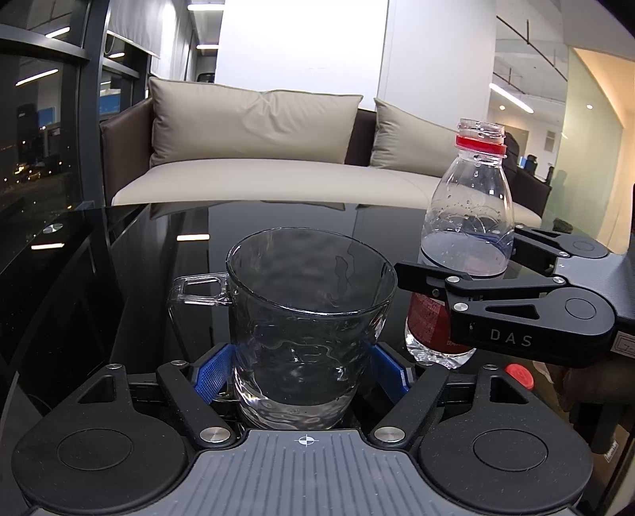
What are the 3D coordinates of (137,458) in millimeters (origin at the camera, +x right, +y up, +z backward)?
(-36, -39, -46)

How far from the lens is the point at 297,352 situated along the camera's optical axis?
0.100 metres

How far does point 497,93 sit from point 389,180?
4.346 metres

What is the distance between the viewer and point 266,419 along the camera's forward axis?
133 mm

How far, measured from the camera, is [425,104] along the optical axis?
1.459 metres

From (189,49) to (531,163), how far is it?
239.04 inches

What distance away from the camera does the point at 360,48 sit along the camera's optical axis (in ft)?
3.985

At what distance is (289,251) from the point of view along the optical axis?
0.144 m

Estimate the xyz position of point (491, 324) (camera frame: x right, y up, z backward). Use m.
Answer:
(0.080, -0.021, -0.108)

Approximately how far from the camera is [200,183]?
787mm

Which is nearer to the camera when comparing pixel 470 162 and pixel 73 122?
pixel 470 162

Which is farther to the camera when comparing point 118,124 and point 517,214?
point 517,214

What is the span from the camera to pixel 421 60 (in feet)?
4.257

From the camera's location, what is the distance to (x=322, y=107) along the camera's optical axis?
1139 mm

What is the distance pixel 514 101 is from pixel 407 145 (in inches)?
158.81

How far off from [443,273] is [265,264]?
99 mm

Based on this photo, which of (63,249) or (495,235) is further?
(63,249)

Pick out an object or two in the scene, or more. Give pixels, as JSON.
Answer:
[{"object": "red cap", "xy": [519, 375]}, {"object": "beige-cushioned sofa", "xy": [254, 159]}, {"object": "clear glass mug", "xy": [310, 318]}]
